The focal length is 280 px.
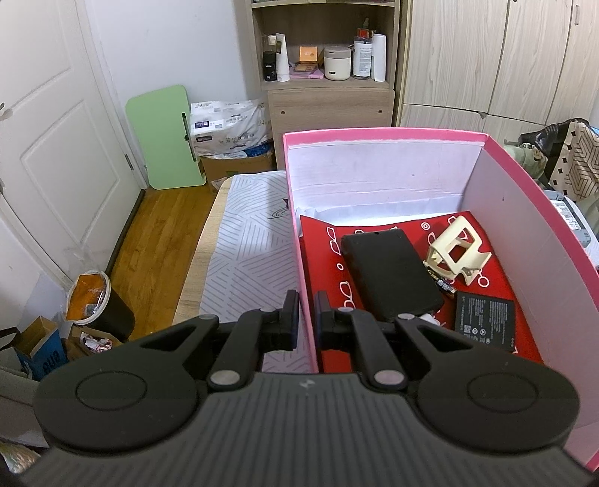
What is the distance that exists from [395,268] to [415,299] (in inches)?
1.26

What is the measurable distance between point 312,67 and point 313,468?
110.2 cm

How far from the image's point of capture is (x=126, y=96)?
1.12 m

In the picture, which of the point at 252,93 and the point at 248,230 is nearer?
the point at 248,230

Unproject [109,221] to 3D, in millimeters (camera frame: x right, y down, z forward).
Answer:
(-983, -53, 1157)

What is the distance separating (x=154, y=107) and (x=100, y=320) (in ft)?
3.38

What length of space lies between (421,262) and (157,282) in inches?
45.40

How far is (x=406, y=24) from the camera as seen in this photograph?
66.3 centimetres

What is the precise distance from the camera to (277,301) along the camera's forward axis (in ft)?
0.77

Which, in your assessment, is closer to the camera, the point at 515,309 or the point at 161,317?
the point at 515,309

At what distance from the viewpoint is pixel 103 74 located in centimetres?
96.6

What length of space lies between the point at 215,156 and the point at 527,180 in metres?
1.24

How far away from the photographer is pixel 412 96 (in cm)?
84.8

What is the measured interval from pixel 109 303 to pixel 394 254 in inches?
38.76

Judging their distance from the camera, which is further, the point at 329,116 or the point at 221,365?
the point at 329,116

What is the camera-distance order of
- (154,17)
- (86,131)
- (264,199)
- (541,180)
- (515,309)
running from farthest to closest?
1. (86,131)
2. (154,17)
3. (541,180)
4. (264,199)
5. (515,309)

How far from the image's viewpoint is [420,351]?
2.65 inches

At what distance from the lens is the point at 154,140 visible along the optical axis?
50.49 inches

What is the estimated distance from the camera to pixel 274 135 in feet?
3.32

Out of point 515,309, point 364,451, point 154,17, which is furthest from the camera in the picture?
point 154,17

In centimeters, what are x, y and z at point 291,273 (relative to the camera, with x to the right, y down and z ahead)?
(-1.2, 3.7, 25.2)

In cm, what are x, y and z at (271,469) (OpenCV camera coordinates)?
(-0.6, 4.0, 3.4)

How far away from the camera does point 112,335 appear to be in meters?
0.77
